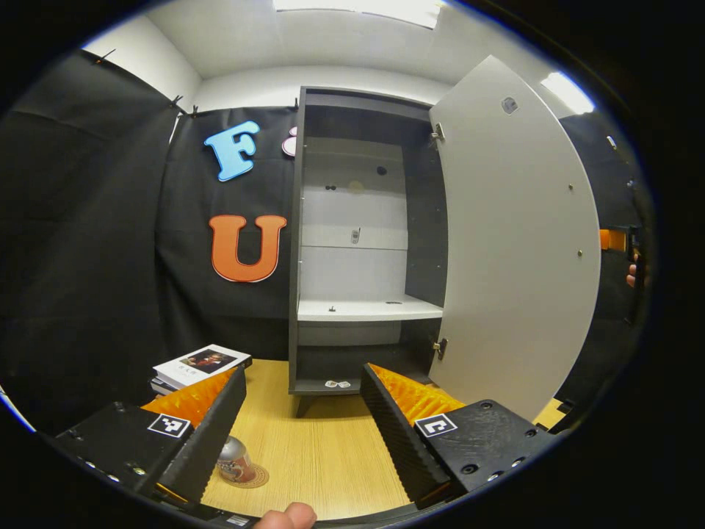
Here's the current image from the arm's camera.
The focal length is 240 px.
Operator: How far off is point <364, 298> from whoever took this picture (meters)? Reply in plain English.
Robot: Point <364, 298> sits 0.644 m from the camera.
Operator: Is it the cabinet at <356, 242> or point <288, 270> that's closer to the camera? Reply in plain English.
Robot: Depth-wise, of the cabinet at <356, 242> and point <288, 270>, the nearer is the cabinet at <356, 242>.
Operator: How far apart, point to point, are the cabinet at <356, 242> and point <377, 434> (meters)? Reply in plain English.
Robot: Taking depth into account, the cabinet at <356, 242> and point <377, 434> are 0.610 m apart.
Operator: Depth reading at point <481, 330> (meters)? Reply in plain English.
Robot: Point <481, 330> appears at a camera distance of 0.360 m.
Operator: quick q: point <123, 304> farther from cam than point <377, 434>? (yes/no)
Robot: yes
